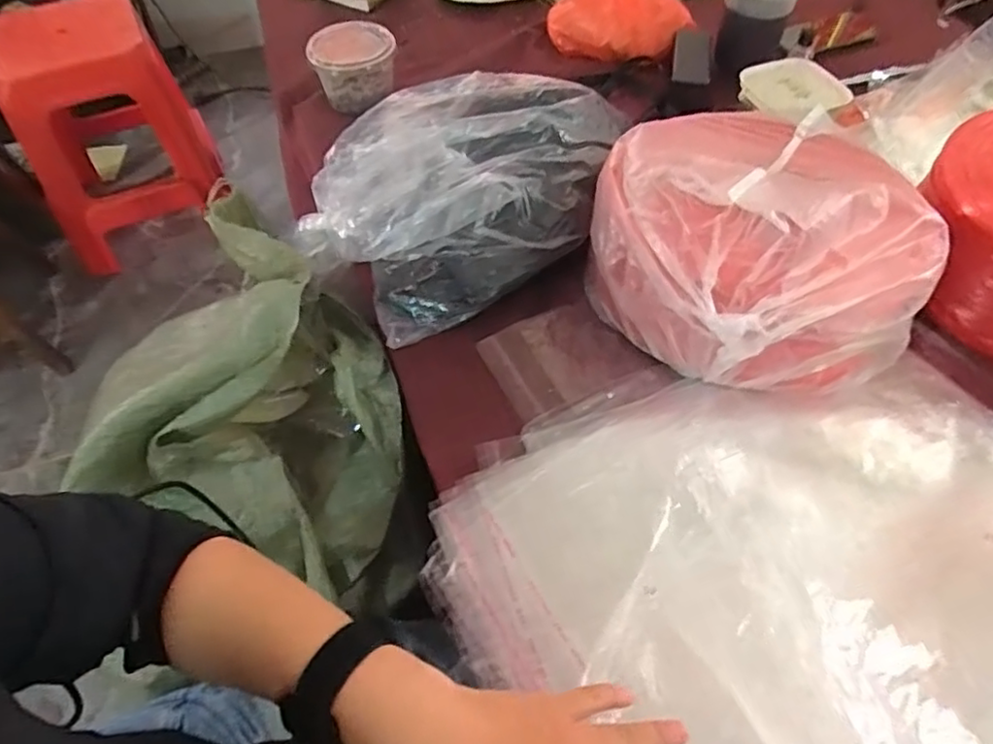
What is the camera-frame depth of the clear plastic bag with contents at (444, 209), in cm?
66.9
